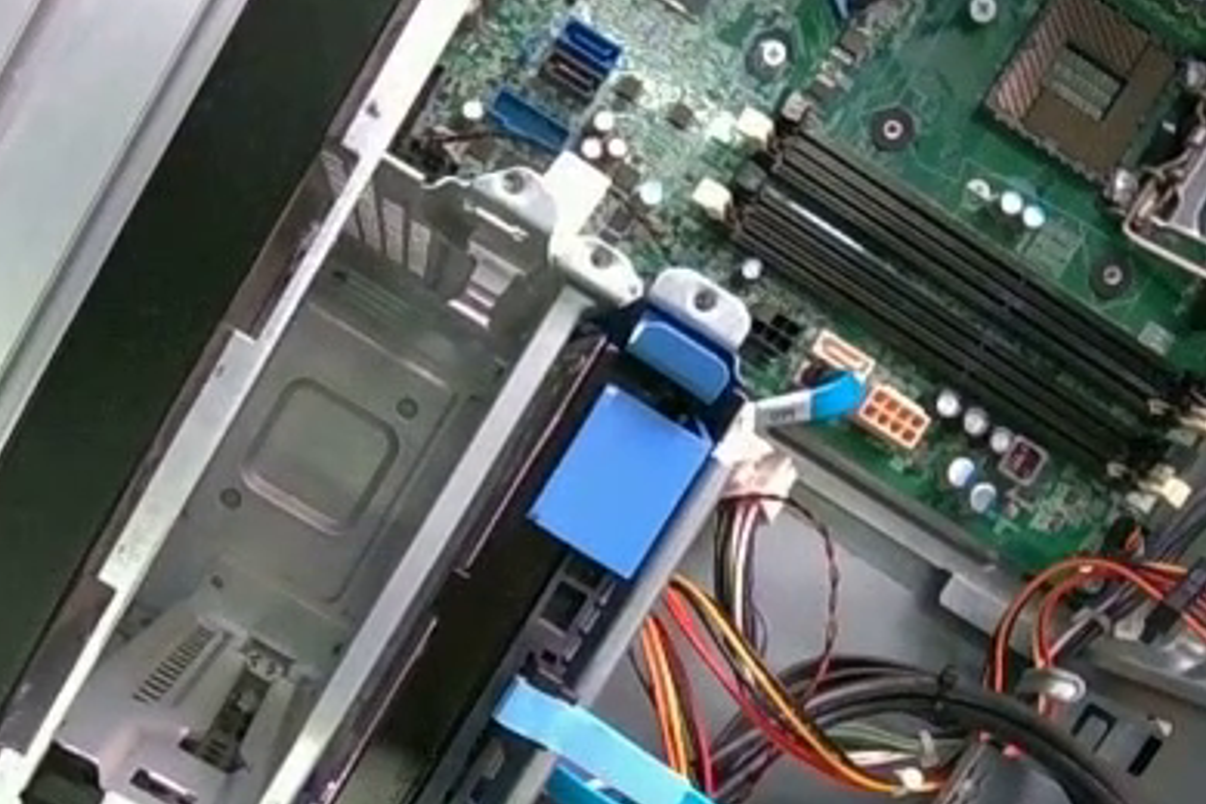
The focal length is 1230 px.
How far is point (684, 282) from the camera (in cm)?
19.4
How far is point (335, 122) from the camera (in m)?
0.177
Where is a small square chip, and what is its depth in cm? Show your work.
Position in the image: (1086, 75)
Opposite edges: (1042, 149), (1125, 19)
Apparent size = √((1125 - 1042)² + (149 - 19)²) = 154 px
Physical size ≈ 4.1 cm
Distance = focal length · physical size / apparent size = 1230 · 4.1 / 154 = 32.7 cm
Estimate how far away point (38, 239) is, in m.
0.347
